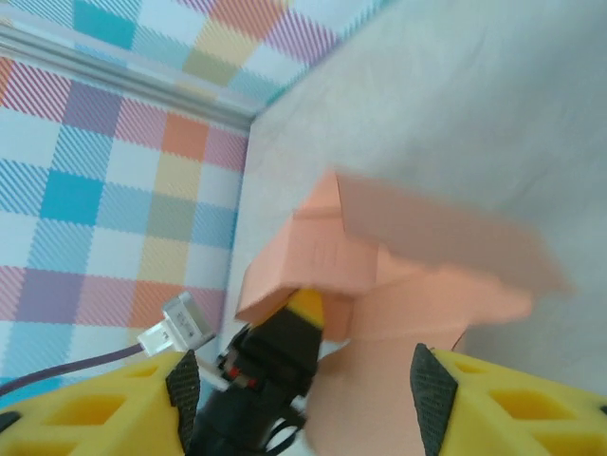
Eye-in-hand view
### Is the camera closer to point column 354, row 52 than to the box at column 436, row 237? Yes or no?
No.

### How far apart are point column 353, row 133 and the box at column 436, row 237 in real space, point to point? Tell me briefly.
Somewhere around 0.333 m.

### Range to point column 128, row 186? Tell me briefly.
It's about 0.715 m away.

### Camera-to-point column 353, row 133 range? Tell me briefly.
0.457 m from the camera.

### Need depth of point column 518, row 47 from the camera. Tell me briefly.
The camera is 0.284 m from point column 518, row 47.

